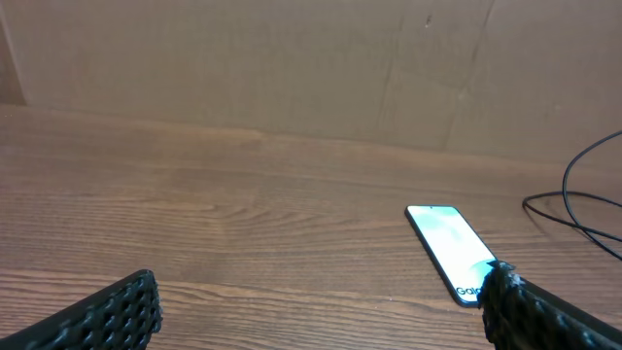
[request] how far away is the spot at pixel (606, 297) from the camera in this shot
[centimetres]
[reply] 33.9 cm
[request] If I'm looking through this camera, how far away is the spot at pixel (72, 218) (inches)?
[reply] 13.7 in
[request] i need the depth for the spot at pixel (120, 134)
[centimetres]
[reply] 53.6 cm
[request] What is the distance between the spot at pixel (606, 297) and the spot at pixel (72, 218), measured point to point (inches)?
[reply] 23.3 in
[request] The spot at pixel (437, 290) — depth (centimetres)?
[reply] 32.1 cm
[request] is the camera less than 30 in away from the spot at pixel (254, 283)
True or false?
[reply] true
